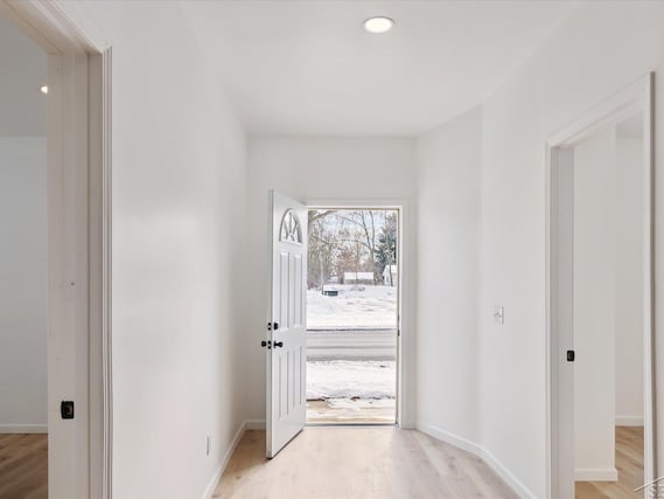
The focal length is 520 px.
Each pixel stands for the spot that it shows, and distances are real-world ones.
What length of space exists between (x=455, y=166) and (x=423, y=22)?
1.77m

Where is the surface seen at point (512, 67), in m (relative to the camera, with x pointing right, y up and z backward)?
(1.10, 1.11, -3.16)

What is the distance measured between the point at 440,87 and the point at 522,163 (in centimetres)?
79

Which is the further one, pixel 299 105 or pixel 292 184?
pixel 292 184

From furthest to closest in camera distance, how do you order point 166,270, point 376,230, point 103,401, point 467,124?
point 376,230 → point 467,124 → point 166,270 → point 103,401

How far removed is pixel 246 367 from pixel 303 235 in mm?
1278

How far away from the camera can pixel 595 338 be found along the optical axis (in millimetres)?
3367

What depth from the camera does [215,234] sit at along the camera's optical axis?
11.0 feet

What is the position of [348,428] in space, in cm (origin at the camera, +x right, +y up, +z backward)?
(14, -155, -450)

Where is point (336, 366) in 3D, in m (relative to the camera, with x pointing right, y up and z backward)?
(0.06, -1.63, -7.24)

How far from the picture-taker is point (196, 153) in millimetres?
2805

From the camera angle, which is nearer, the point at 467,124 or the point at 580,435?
the point at 580,435

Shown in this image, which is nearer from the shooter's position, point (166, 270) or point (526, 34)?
point (166, 270)

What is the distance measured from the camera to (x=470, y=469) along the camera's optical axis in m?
3.60

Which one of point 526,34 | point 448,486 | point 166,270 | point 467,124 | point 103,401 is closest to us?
point 103,401

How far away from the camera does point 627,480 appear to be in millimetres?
3368

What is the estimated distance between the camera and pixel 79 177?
151 centimetres

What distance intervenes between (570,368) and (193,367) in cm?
198

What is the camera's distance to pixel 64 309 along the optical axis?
4.92ft

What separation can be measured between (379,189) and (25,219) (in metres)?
3.07

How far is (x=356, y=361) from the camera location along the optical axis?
7567 millimetres

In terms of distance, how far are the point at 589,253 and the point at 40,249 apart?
426cm

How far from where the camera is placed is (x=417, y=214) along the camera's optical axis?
467 centimetres
